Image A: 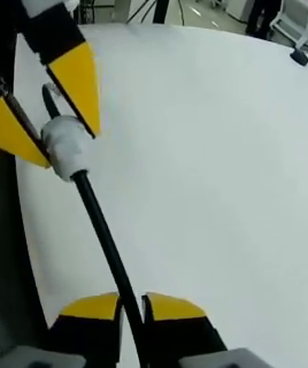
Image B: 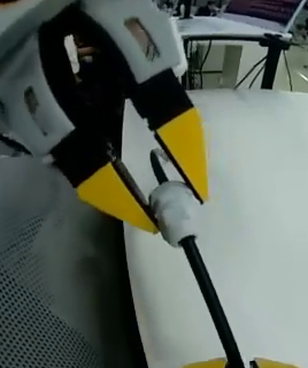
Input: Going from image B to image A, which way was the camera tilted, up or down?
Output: down
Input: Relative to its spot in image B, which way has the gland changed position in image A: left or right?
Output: left
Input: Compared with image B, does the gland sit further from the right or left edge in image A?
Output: right
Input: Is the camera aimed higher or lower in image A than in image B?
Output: lower
